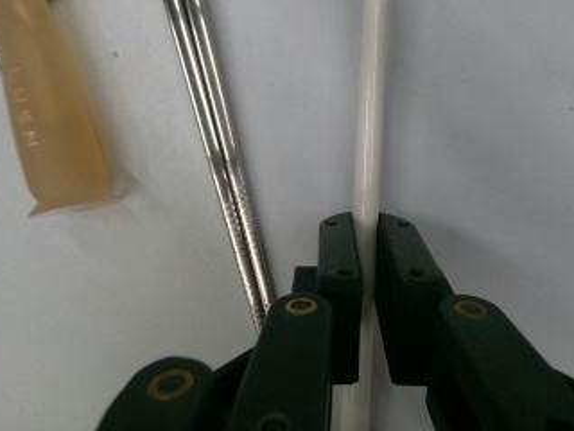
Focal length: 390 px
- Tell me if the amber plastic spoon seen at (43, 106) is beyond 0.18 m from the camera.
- No.
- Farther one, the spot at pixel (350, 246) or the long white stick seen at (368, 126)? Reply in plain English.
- Of the two, the spot at pixel (350, 246) and the long white stick seen at (368, 126), the farther is the long white stick seen at (368, 126).
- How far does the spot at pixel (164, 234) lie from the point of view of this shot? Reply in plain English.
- The spot at pixel (164, 234) lies at roughly 0.117 m from the camera.
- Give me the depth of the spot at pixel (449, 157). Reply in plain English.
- The depth of the spot at pixel (449, 157) is 0.106 m.
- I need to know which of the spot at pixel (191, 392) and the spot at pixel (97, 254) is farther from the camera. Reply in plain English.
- Between the spot at pixel (191, 392) and the spot at pixel (97, 254), the more distant from the lens is the spot at pixel (97, 254).
